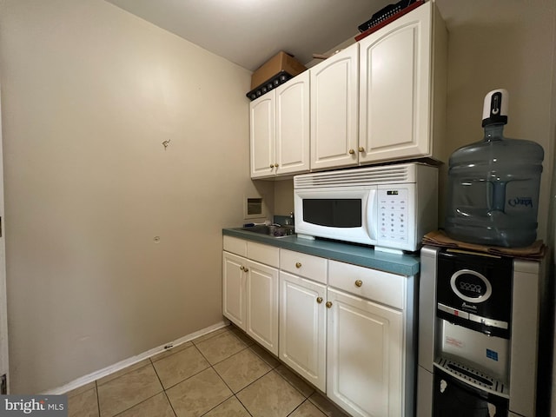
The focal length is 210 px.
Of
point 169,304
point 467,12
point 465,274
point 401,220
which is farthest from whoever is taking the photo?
point 169,304

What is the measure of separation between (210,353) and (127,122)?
178 centimetres

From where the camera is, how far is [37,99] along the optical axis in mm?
1156

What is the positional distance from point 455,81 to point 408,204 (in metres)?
0.83

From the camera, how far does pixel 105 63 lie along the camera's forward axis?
134cm

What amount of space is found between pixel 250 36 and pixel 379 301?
1979 millimetres

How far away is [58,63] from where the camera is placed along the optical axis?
1.20m

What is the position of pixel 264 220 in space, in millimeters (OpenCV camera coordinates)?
(-143, 124, 2209)

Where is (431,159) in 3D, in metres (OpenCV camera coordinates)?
(0.81, -0.26, 1.10)

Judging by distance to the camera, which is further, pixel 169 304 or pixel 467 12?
pixel 169 304

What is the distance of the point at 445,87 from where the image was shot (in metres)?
1.16

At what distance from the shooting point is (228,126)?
1919 mm

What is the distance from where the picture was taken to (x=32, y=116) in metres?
1.15

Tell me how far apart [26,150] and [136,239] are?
0.73 m

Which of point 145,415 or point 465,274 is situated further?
point 145,415

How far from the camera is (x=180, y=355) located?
5.15ft

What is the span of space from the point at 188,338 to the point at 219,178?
138 cm

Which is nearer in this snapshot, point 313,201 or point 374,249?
point 374,249

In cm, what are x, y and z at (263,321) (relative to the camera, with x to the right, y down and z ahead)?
(-10, 81, 149)

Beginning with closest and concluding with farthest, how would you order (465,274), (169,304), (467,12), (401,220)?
(465,274)
(401,220)
(467,12)
(169,304)

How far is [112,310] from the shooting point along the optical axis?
1.41m

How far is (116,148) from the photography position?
139 cm

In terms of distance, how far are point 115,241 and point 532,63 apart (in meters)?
2.49
